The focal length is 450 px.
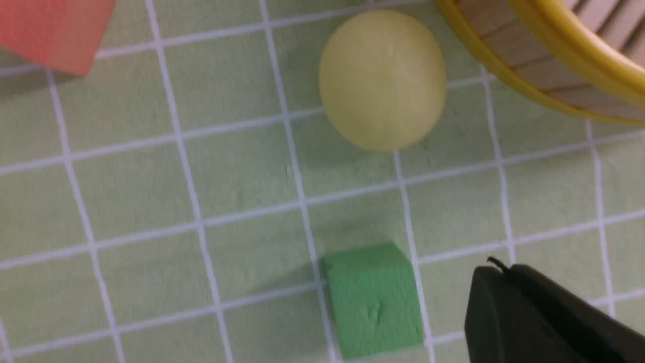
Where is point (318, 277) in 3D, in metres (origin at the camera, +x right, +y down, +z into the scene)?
(-0.003, 0.043, 0.214)

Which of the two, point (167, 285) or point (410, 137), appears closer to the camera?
point (410, 137)

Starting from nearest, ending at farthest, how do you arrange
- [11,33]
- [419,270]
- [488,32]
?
[11,33], [488,32], [419,270]

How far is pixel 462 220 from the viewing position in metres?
0.22

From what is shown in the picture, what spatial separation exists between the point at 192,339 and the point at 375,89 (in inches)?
5.46

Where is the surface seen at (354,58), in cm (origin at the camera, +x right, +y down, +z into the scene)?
(1.1, -5.0, 17.7)

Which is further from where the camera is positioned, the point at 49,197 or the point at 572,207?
the point at 572,207

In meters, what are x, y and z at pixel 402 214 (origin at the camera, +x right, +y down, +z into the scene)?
(0.037, 0.013, 0.216)

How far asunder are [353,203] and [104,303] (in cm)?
12.1

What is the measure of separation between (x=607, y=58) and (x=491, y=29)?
0.05m

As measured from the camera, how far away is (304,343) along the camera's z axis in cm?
21.6

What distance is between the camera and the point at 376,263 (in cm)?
18.9

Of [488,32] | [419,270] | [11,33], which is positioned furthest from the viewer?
[419,270]

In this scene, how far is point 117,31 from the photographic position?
19.6 cm

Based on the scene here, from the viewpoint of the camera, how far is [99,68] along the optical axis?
197 millimetres

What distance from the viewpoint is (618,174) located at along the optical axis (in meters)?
0.23

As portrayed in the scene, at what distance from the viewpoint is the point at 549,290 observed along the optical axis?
10.3 centimetres

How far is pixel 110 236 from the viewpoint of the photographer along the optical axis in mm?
203

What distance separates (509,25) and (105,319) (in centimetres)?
21.0

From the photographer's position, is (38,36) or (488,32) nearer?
(38,36)

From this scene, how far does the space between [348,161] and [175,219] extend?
0.08 metres

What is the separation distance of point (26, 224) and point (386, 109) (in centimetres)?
16.2

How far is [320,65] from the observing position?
0.21 m
